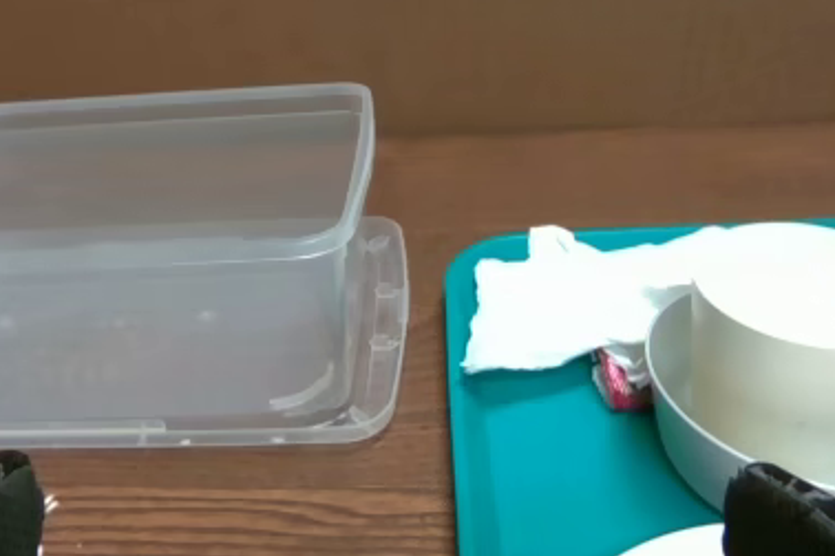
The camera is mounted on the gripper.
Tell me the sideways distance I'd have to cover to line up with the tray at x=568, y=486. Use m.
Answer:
0.073 meters right.
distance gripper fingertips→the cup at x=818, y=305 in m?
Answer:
Roughly 0.233 meters.
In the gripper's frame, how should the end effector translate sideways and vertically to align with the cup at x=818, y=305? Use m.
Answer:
0.160 meters right / 0.066 meters down.
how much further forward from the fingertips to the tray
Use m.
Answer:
Roughly 0.145 meters.
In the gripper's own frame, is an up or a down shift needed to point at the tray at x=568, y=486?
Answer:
Down.
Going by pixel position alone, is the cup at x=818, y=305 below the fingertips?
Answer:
No.
